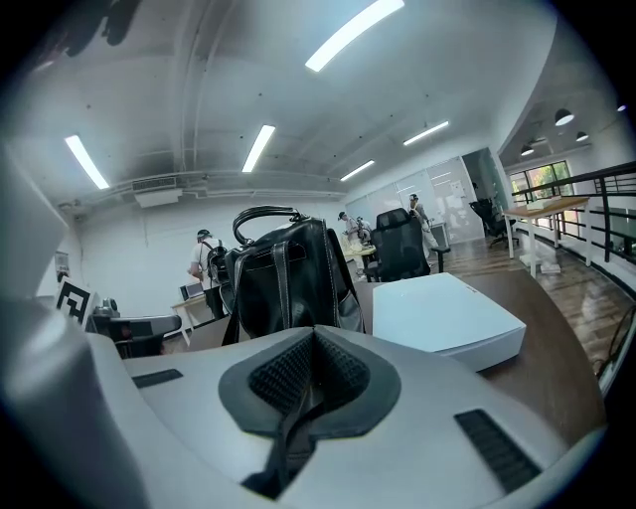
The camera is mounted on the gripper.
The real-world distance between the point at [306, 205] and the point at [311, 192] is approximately 25.6 in.
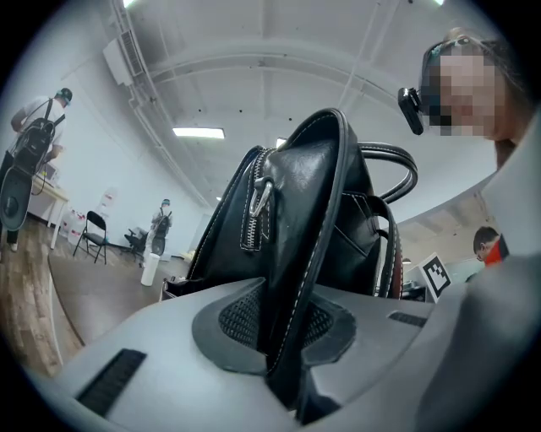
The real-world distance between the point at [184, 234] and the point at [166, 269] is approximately 89.5 in.
